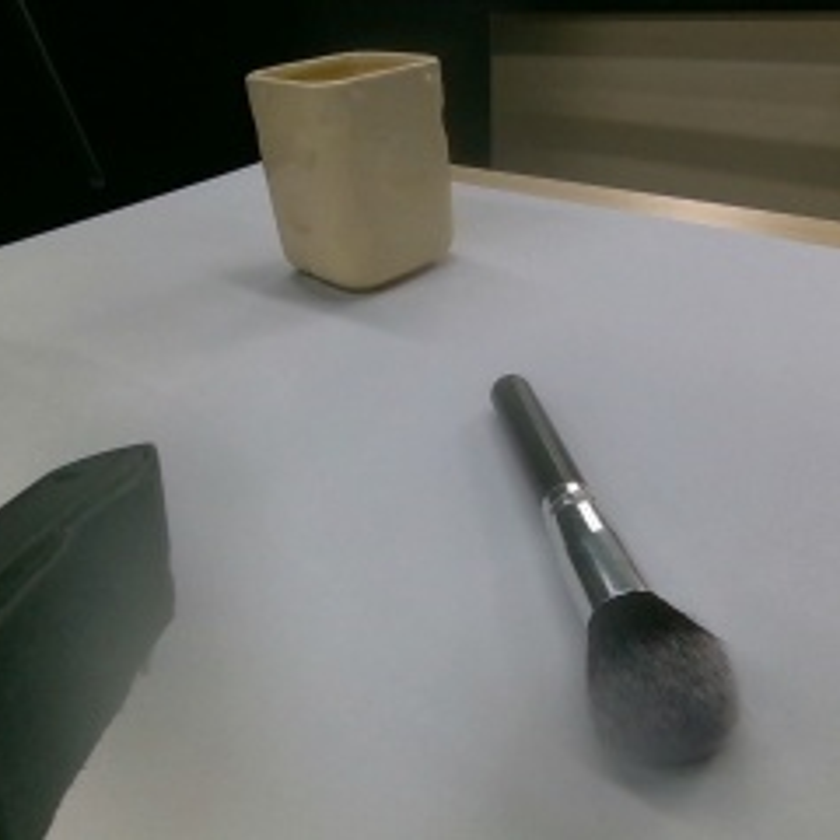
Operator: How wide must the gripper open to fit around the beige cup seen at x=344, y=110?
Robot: Roughly 0.096 m
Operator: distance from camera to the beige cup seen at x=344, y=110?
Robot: Roughly 0.360 m
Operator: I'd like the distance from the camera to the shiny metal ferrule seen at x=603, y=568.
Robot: Roughly 0.203 m
